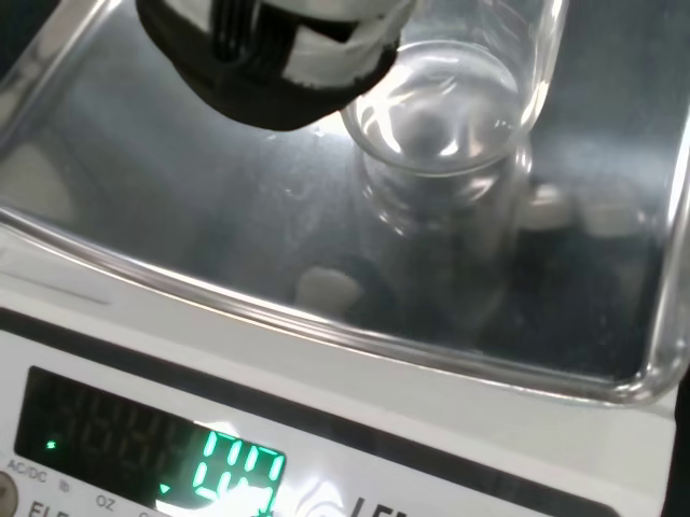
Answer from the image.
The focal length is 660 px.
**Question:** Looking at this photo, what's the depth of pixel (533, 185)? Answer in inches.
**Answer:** about 6.2 in

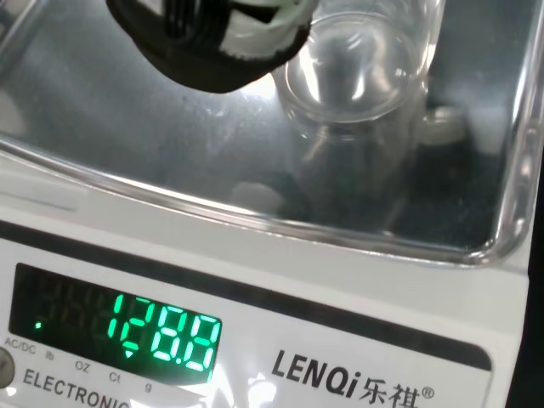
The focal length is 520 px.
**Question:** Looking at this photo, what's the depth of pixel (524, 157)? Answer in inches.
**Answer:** about 5.6 in

